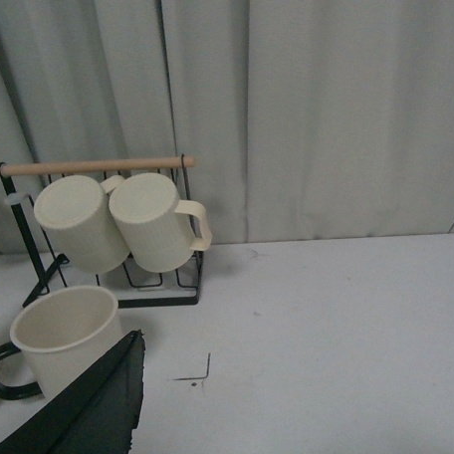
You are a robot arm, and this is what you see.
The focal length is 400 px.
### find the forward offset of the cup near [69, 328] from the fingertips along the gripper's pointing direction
9.8 in along the approach axis.

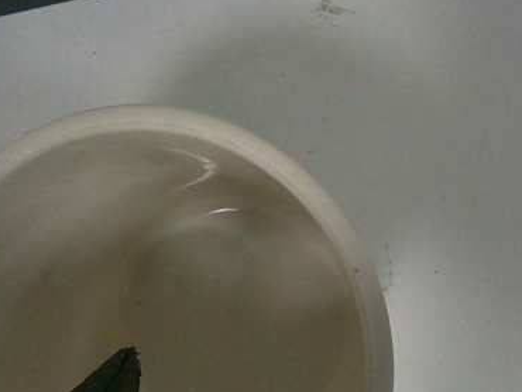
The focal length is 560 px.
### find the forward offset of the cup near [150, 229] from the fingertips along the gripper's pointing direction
3.4 in along the approach axis.

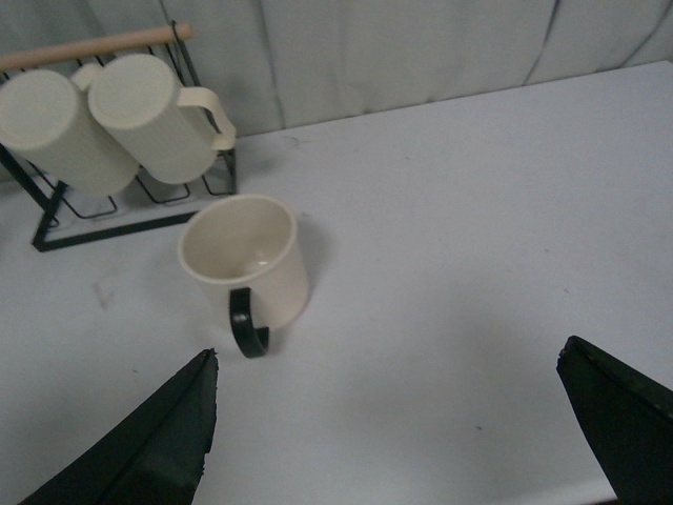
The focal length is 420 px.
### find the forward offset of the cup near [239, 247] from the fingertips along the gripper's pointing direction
10.7 in along the approach axis.

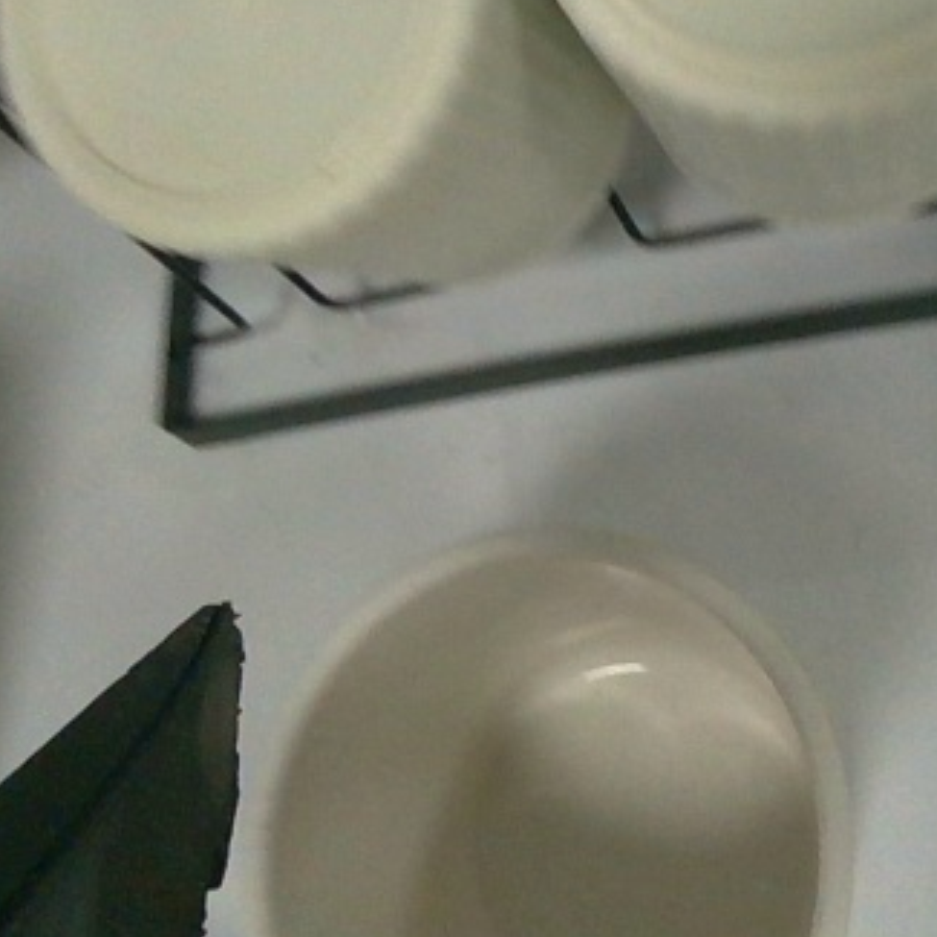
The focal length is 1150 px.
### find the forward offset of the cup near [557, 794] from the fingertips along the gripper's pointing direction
3.8 in along the approach axis.

